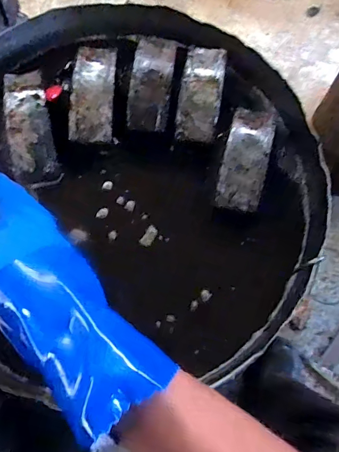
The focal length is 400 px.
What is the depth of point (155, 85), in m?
0.584
